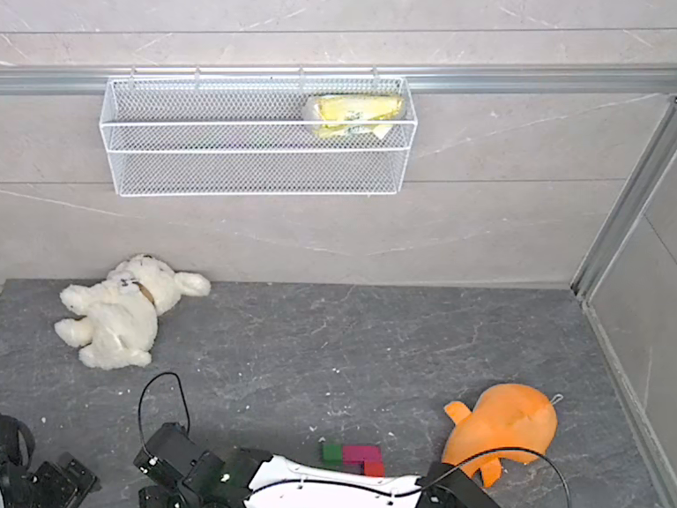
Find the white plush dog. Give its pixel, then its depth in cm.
(113, 323), 104.6 cm
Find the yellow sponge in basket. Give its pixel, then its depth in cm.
(344, 115), 86.4 cm
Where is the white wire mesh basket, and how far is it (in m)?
(225, 145), 0.902 m
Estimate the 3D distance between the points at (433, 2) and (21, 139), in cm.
64.8
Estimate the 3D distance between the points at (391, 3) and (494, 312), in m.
0.589
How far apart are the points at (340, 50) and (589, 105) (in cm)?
40.3
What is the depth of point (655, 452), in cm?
106.3
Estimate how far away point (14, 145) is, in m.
1.038
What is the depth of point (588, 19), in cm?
88.6
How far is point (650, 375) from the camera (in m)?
1.102
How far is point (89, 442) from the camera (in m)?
1.024
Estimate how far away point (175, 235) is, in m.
1.180
